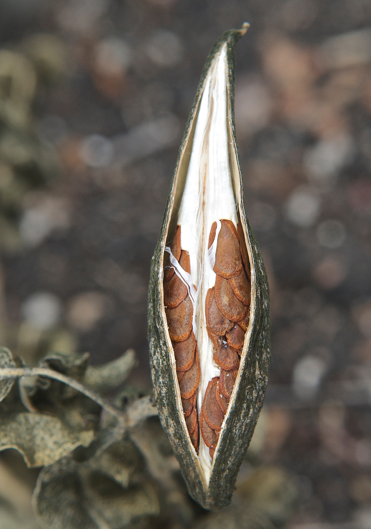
**Question:** Not the length, the width: how wide is the green outer pod husk @ x=255, y=331? No need to be exact. Tell me briefly.
**Answer:** Just about 2 cm.

**Question:** Measure the green outer pod husk @ x=255, y=331 to the milkweed seed pod @ x=207, y=298, straight line. No need to be exact. Tell me briefly.
**Answer:** Roughly 1 cm in a straight line.

**Question:** How wide should I open the fingers to get around the milkweed seed pod @ x=207, y=298? No need to be exact. Tell me briefly.
**Answer:** Close to 2 cm.

**Question:** Measure longest side of the milkweed seed pod @ x=207, y=298. No need to be exact. Tell me briefly.
**Answer:** About 7 cm.

